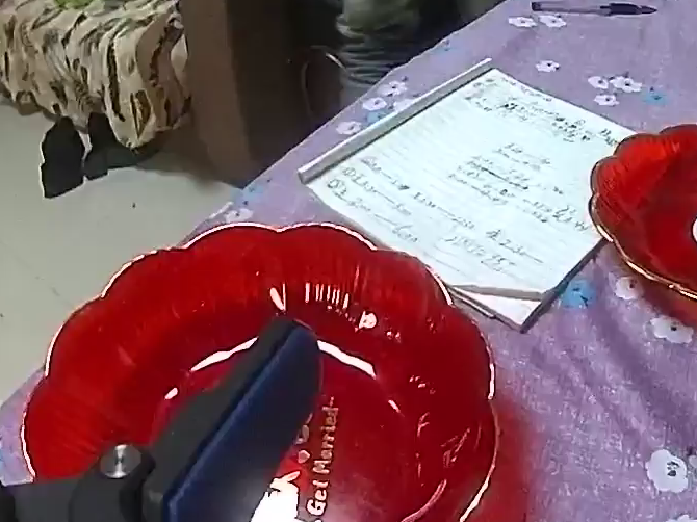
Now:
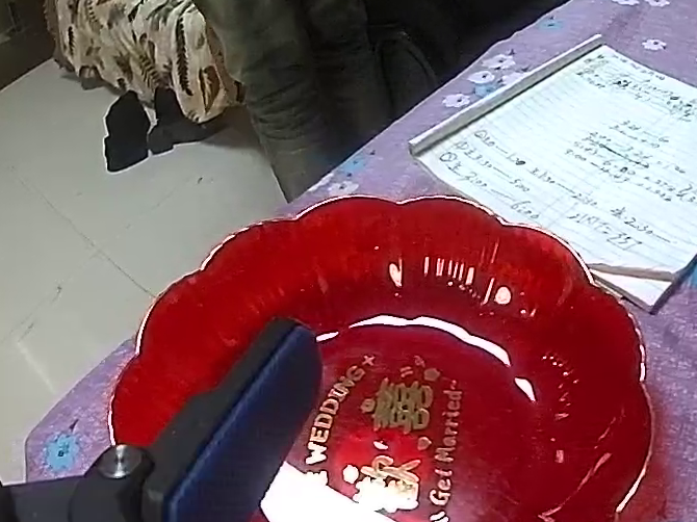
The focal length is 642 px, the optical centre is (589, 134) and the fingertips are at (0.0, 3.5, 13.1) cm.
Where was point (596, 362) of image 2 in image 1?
[451, 381]
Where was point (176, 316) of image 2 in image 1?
[78, 340]
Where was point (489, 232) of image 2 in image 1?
[361, 257]
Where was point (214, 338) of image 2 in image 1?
[116, 359]
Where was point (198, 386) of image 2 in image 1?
[103, 405]
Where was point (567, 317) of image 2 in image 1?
[428, 338]
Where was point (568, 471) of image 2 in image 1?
[424, 484]
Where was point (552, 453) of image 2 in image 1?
[414, 467]
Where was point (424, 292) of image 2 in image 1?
[305, 315]
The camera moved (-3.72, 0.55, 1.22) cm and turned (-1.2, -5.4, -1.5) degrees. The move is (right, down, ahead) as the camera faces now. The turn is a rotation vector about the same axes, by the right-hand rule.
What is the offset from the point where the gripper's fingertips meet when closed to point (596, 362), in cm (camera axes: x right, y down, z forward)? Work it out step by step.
In image 1: (451, 381)
Lens distortion: too large to triangulate
Depth by eye ≈ 23.9 cm
Right of the camera ≈ 0.3 cm
Down from the camera ≈ 8.9 cm
Offset = (right, down, depth) − fingertips = (0.3, 8.9, 23.9) − (0.0, 3.5, 13.1) = (0.3, 5.4, 10.8) cm
If I closed now, would that point be between the fingertips? no
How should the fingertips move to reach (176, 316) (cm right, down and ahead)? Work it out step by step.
In image 1: (78, 340)
Lens distortion: too large to triangulate
Depth by eye ≈ 21.8 cm
Right of the camera ≈ -17.1 cm
Down from the camera ≈ 7.5 cm
Offset = (right, down, depth) − fingertips = (-17.1, 7.5, 21.8) − (0.0, 3.5, 13.1) = (-17.1, 4.0, 8.7) cm
If I closed now, would that point be between the fingertips? no
